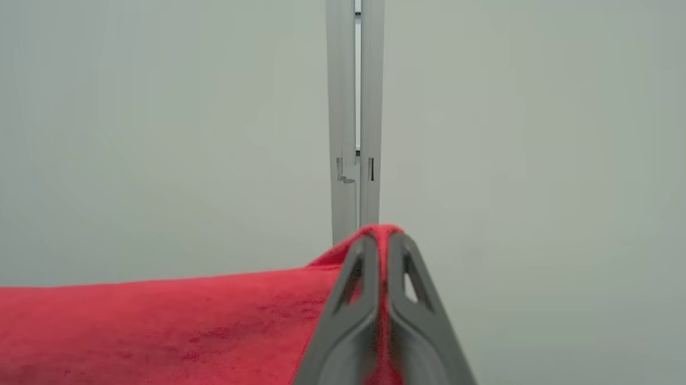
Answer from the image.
**Question:** More than 100 centimetres between the camera and the metal post at pixel (355, 76)?
**Answer:** No

**Question:** More than 32 centimetres between the camera and the spot at pixel (155, 174)?
**Answer:** Yes

**Question:** More than 47 centimetres between the camera and the spot at pixel (285, 8)?
**Answer:** Yes

**Question:** More than 130 centimetres between the camera and the spot at pixel (87, 104)?
**Answer:** No

**Question:** More than 50 centimetres between the camera and the spot at pixel (23, 263)?
**Answer:** Yes

